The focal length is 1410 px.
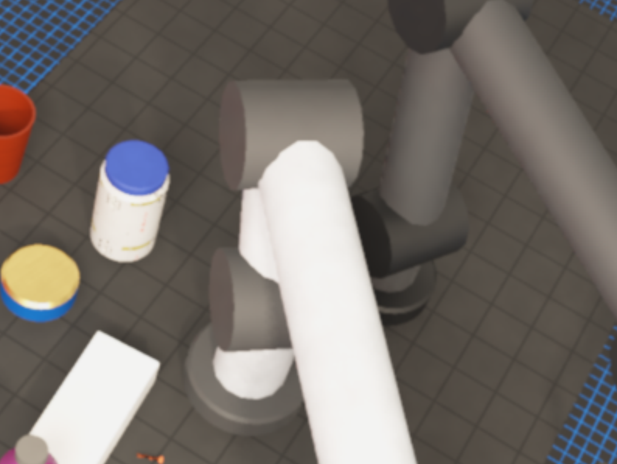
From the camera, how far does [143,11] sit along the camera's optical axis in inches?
73.09

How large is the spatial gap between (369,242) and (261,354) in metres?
0.205

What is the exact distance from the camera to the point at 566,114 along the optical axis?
4.345ft

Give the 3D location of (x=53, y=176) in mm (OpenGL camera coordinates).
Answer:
(-302, 66, -1666)

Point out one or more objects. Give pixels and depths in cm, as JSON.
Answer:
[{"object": "box", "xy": [94, 410], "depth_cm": 145.0}, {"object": "cup", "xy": [2, 120], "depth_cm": 163.8}, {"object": "jar", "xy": [129, 201], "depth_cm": 152.2}]

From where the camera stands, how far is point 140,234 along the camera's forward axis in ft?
5.168

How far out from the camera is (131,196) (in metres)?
1.522

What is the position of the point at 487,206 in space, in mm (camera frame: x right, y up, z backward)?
(224, 32, -1791)

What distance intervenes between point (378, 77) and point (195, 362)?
1.786 ft

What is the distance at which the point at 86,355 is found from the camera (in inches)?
58.49

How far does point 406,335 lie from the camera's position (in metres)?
1.646

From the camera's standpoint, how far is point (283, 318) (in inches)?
54.24

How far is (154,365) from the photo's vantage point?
1498mm
